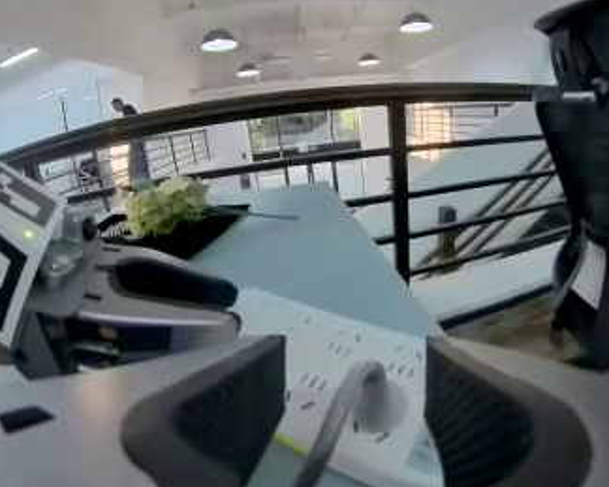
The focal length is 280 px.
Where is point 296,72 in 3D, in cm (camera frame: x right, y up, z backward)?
(-30.2, 377.6, -564.9)

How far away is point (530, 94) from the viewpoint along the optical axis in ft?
2.70

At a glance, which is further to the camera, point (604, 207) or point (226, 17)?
point (226, 17)

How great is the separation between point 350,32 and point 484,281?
19.823 feet

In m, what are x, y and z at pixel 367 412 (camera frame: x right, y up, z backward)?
(0.031, -0.094, -0.147)

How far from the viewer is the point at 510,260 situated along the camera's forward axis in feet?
4.31

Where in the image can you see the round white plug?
(380, 399)

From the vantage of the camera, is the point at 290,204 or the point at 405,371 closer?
the point at 405,371

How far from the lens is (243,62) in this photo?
5.48 meters

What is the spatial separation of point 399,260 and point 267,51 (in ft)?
19.72

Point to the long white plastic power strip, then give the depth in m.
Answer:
[322, 354], 0.193 m

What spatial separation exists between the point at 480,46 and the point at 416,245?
149.25 inches

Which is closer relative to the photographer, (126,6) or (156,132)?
(156,132)

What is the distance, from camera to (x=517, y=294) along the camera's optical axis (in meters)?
1.11

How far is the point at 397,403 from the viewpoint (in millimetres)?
146

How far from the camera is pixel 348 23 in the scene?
15.632 feet

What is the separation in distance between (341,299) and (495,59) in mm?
4958

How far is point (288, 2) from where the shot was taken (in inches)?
161.89

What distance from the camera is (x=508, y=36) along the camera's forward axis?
8.960 feet
